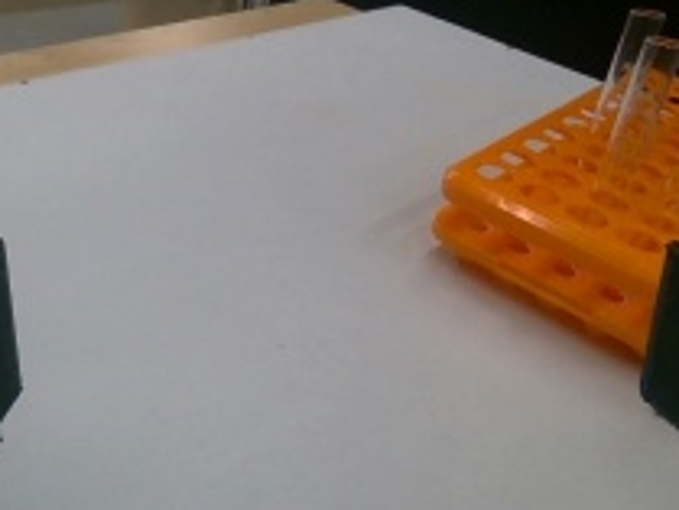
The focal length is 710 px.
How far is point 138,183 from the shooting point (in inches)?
14.40

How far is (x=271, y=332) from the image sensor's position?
0.290m

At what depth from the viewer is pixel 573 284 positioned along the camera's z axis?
315mm

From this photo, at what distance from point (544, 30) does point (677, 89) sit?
87.2cm

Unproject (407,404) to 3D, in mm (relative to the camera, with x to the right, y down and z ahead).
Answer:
(25, 56, 271)

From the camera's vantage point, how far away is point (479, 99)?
532 mm

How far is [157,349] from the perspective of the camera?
10.60 inches

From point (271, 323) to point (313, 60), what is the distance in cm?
31.3

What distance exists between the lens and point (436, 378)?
0.286 meters

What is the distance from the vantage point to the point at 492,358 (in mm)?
300

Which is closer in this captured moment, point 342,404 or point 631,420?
point 342,404

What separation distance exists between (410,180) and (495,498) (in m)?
0.214

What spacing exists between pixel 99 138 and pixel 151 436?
0.224 m

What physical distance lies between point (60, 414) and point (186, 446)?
46 mm

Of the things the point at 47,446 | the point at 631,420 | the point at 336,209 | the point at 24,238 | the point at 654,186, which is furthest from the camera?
the point at 336,209

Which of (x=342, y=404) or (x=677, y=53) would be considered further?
(x=677, y=53)

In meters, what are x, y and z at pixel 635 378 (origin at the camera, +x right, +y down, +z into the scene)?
(0.120, 0.051, 0.305)

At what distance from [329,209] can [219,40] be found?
1.008ft

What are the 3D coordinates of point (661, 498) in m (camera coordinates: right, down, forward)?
(0.110, 0.084, 0.256)

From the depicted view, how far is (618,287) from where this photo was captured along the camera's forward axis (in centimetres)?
29.2

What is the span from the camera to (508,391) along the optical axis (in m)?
0.286

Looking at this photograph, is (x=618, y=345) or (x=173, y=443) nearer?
(x=173, y=443)

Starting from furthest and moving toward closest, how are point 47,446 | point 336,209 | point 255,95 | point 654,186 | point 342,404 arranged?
point 255,95 > point 336,209 > point 654,186 > point 342,404 > point 47,446
